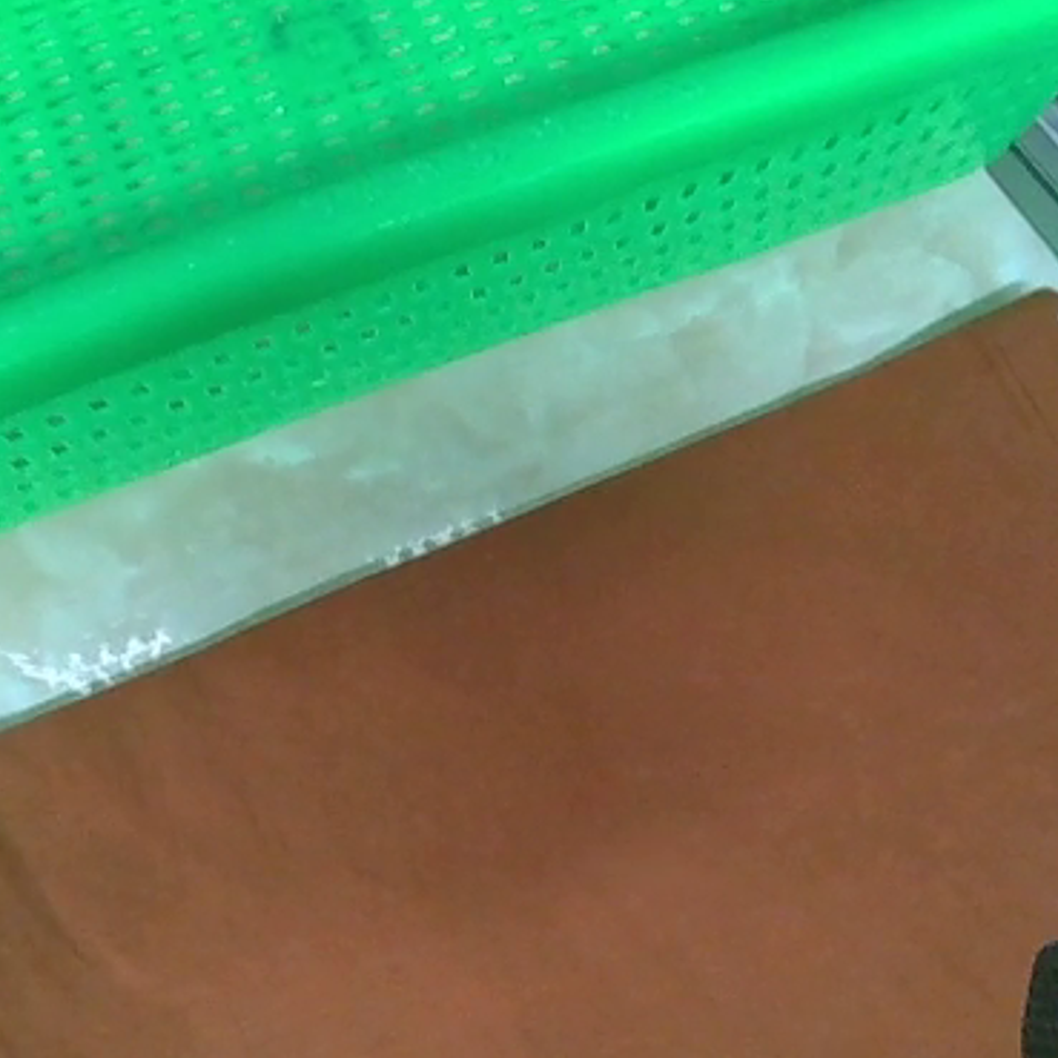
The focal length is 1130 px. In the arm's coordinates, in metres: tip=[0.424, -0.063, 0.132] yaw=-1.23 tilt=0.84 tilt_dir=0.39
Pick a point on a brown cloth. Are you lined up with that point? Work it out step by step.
Brown cloth: at (586, 890)
Going straight down, the gripper lands at: (531, 1019)
Offset right in the picture ≈ 0.010 m
Offset up in the picture ≈ 0.023 m
Picture right, in the arm's axes = (cos(yaw), sin(yaw)) = (cos(-1.23), sin(-1.23)) = (0.334, -0.942)
Picture up, in the arm's axes = (-sin(yaw), cos(yaw)) = (0.942, 0.334)
Move = offset right × picture right + offset up × picture up = 0.010 × (0.334, -0.942) + 0.023 × (0.942, 0.334) = (0.025, -0.002) m
New position = tip + move = (0.424, -0.063) + (0.025, -0.002) = (0.449, -0.065) m
Length of the move = √(0.025² + (-0.002)²) = 0.025 m
Lined up (within 0.02 m)? 0.025 ≥ 0.02, so no
